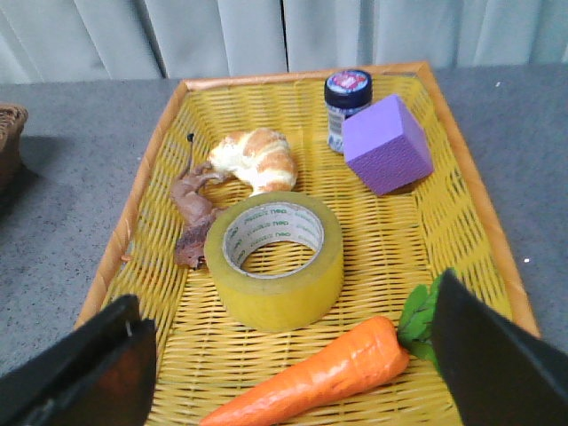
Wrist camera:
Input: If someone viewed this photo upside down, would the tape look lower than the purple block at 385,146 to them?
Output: no
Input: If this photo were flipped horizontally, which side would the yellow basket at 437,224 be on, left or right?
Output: left
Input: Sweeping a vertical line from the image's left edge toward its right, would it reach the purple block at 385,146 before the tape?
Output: no
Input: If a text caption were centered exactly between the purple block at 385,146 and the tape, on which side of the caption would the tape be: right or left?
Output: left
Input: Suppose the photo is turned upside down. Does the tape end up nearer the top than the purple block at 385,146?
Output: yes
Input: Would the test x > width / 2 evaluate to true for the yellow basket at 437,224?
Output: yes
